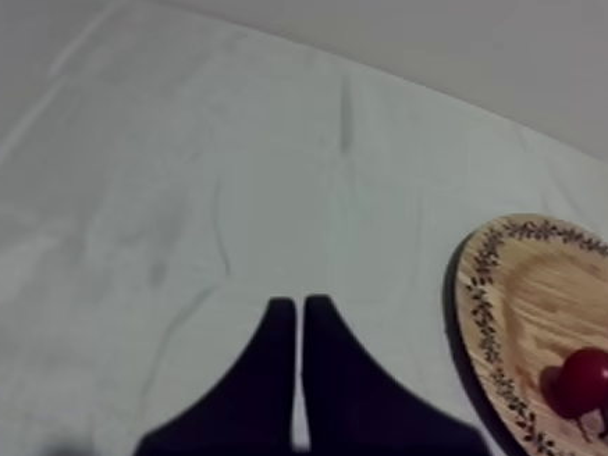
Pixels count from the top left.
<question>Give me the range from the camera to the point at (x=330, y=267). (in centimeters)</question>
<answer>40.1 cm</answer>
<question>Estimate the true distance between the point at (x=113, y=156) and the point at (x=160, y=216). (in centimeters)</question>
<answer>7.7 cm</answer>
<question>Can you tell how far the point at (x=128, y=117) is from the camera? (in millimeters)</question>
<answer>460 mm</answer>
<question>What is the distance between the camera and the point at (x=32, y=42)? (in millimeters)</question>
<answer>503 mm</answer>
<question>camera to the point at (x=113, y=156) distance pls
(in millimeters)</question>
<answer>421 mm</answer>
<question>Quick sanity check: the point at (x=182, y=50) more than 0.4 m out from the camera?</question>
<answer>yes</answer>
